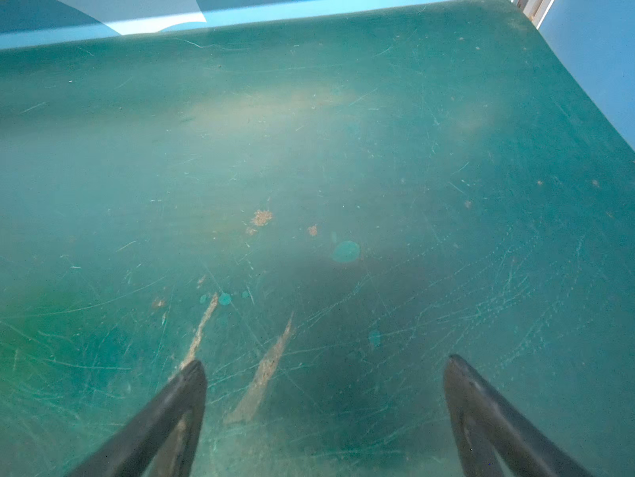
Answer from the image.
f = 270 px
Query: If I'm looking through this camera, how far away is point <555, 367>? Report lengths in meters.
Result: 0.150 m.
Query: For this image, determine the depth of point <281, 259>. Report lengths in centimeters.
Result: 18.7 cm.
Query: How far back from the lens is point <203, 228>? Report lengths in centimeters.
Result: 20.2 cm.
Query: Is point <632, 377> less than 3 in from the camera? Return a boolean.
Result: False
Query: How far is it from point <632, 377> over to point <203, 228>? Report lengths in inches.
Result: 10.6 in.
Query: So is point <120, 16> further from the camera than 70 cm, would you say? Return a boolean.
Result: False
